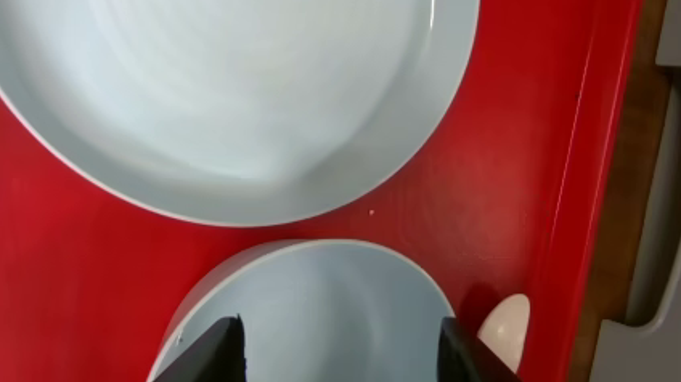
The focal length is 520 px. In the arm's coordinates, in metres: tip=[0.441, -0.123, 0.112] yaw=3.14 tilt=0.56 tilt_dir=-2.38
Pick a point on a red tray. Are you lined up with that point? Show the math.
Red tray: pixel (13, 278)
Going straight down, the gripper lands at: (227, 234)
Error right in the picture: about -0.069 m
Error up in the picture: about -0.014 m
Picture right, in the arm's axes = (cos(yaw), sin(yaw)) = (cos(3.14), sin(3.14)) = (-1.000, 0.002)
Picture up, in the arm's axes = (-sin(yaw), cos(yaw)) = (-0.002, -1.000)
Move = error right * picture right + error up * picture up = -0.069 * (-1.000, 0.002) + (-0.014) * (-0.002, -1.000) = (0.069, 0.014) m
New position = tip + move = (0.441, -0.123) + (0.069, 0.014) = (0.510, -0.109) m
Distance to move = sqrt(0.069^2 + 0.014^2) = 0.070 m
Lined up (within 0.02 m)? 0.070 >= 0.02, so no
